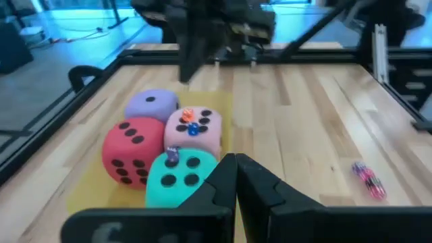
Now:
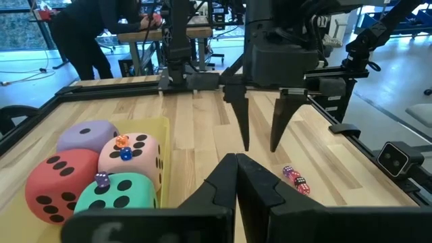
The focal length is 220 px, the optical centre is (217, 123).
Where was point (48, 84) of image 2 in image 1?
[104, 43]
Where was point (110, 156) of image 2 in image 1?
[176, 130]
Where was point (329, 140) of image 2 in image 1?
[411, 138]
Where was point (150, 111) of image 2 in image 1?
[206, 82]
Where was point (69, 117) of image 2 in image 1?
[129, 80]
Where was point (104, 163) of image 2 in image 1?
[172, 136]
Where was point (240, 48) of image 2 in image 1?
[296, 16]
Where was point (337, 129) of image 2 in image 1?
[423, 125]
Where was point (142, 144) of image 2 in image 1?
[207, 120]
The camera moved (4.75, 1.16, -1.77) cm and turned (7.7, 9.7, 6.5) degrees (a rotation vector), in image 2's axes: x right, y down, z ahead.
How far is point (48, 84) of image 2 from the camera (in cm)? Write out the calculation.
Same point in image 1: (104, 43)
Lens distortion: small
With the camera's turn undone = (104, 43) rotated by (-7.7, -9.7, -6.5) degrees = (50, 84)
Parallax in x = 50 − 48 = 2 px, too small to triangulate
Depth ≈ 310.7 cm
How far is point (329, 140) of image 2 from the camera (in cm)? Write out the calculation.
Same point in image 1: (411, 138)
Lens distortion: small
With the camera's turn undone = (411, 138) rotated by (-7.7, -9.7, -6.5) degrees = (357, 147)
Parallax in x = 357 − 329 = 28 px
Pixels from centre = 357 − 217 = 140 px
Depth = (focal length × move right − pixels from centre × move ahead) ÷ parallax = (220 × 4.75 − 140 × (-1.77)) ÷ 28 = (1045 − (-247.8)) ÷ 28 = 1292.8 ÷ 28 = 46.2 cm
